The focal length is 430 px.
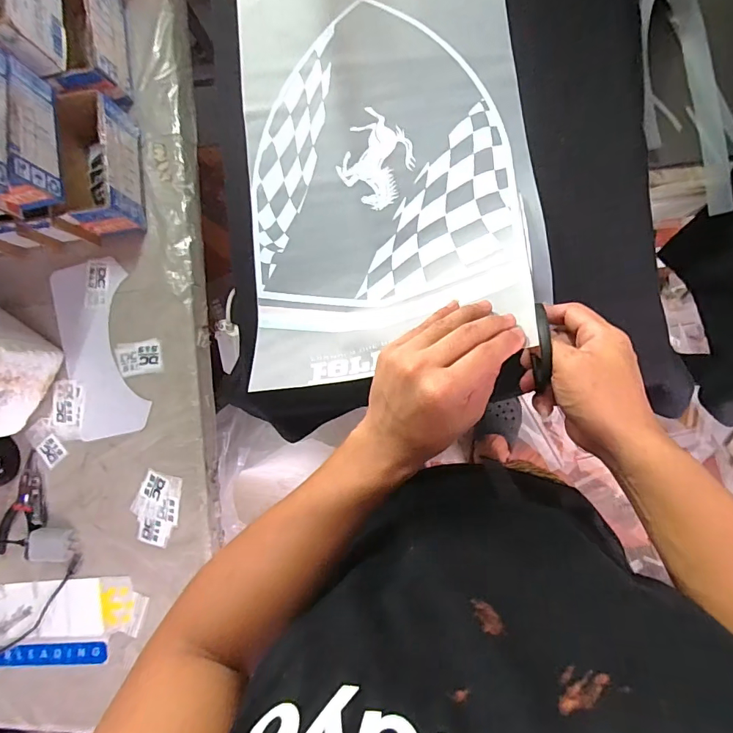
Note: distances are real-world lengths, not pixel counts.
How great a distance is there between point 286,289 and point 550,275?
25.3 centimetres

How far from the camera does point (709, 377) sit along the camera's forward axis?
505 millimetres

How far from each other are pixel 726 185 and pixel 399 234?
35.8 centimetres

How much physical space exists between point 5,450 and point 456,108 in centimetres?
74.7

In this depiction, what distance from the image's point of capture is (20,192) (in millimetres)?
480

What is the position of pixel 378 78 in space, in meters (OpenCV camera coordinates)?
(0.012, -0.288, 0.430)

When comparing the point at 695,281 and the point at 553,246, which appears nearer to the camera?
the point at 553,246

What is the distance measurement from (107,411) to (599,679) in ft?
2.181

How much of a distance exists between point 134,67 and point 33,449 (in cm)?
57.9

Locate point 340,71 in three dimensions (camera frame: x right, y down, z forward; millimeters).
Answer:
(-27, -301, 437)

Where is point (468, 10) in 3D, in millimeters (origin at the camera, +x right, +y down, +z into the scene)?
(99, -345, 416)

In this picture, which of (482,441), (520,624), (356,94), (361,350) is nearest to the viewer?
(520,624)

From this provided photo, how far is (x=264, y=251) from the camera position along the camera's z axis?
0.444m

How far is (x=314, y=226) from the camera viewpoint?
43.9 centimetres

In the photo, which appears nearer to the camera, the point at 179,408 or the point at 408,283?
the point at 408,283

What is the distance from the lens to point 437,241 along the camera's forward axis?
41.2 cm

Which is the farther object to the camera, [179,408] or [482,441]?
[482,441]

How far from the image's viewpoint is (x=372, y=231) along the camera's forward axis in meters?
0.427

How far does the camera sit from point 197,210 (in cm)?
62.4

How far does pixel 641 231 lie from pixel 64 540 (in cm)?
80.7

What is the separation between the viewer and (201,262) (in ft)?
2.078

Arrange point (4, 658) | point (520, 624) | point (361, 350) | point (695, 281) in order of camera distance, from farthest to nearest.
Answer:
point (4, 658) → point (695, 281) → point (361, 350) → point (520, 624)

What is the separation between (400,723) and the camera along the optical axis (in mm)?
182
